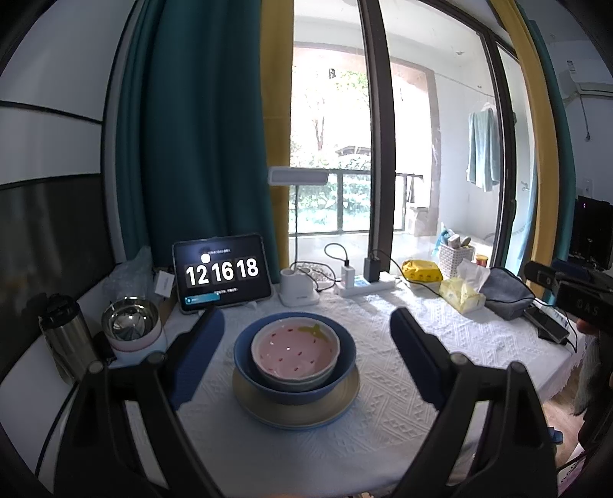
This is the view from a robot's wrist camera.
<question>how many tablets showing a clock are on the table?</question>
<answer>just one</answer>
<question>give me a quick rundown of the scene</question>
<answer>A table with a white cloth sits by a big window with teal and yellow curtains. Stacked dishes are in the middle, with a lit screen, a lamp and some small household items around them. Black gripper parts show at the bottom of the frame.</answer>
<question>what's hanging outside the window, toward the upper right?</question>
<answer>It's a light blue piece of laundry, like a shirt or towel.</answer>
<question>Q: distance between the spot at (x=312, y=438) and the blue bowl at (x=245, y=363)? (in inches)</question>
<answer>The direct distance between the spot at (x=312, y=438) and the blue bowl at (x=245, y=363) works out to 5.6 in.</answer>
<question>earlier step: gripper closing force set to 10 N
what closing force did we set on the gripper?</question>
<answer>10 N</answer>
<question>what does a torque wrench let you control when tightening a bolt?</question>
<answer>how much torque is applied</answer>
